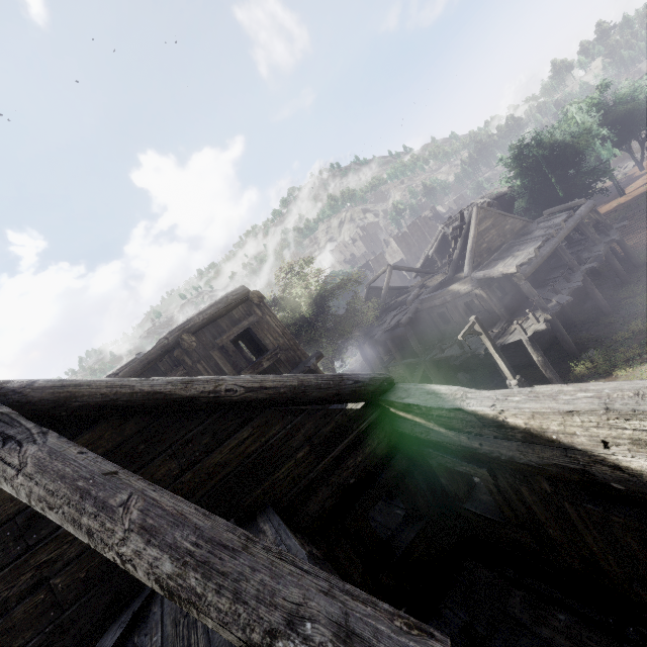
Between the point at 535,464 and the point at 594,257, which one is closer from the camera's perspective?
the point at 535,464

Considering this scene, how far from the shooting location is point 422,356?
830 inches

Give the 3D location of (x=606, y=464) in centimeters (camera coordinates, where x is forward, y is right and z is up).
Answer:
(251, 219, -109)

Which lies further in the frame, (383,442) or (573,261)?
(573,261)

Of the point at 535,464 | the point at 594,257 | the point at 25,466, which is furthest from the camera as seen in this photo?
the point at 594,257

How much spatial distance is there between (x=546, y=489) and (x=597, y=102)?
5082 cm

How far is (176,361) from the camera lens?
8.38 m

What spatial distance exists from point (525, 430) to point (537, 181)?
3369 cm

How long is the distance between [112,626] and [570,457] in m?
4.55

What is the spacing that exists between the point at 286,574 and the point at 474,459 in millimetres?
3279

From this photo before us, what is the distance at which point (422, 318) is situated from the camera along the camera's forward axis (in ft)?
74.6

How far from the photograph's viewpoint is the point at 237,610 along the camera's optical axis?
159 cm

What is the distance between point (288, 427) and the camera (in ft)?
14.5

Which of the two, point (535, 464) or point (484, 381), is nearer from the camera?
point (535, 464)

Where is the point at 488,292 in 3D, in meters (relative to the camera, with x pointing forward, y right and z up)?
(17.81, 9.10, 1.70)

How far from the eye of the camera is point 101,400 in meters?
3.54

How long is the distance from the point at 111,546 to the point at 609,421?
3.36 meters

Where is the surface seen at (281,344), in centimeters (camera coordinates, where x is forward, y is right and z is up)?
(962, -125, -62)

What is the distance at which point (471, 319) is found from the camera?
14844 millimetres

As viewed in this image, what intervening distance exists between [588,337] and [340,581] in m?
20.7

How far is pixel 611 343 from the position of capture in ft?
51.4

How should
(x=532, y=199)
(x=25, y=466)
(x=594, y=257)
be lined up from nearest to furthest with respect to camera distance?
(x=25, y=466) < (x=594, y=257) < (x=532, y=199)

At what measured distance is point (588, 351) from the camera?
53.1 ft
